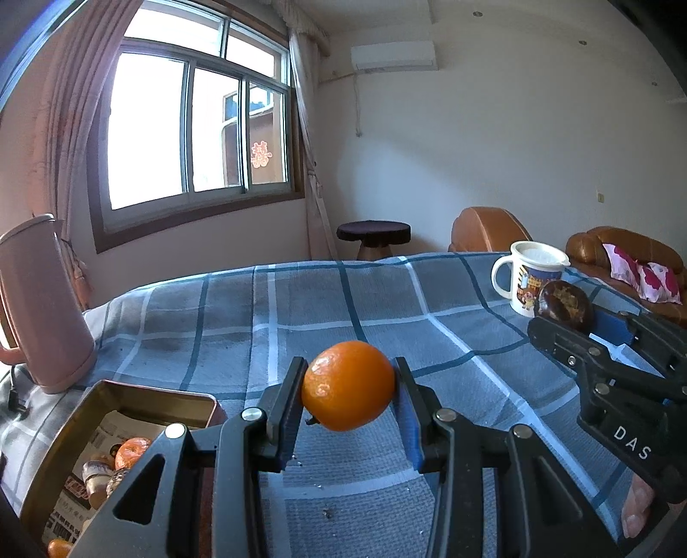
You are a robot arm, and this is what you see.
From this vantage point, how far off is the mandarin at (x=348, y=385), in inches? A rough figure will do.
About 4 in
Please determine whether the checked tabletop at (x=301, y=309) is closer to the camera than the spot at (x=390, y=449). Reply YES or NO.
NO
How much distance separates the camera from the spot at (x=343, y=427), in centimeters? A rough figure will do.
About 9 cm
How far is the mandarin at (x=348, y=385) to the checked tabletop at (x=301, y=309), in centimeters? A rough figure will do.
About 26 cm
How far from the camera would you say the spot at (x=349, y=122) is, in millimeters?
About 2159 mm
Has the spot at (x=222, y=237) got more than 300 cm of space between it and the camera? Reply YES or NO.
NO
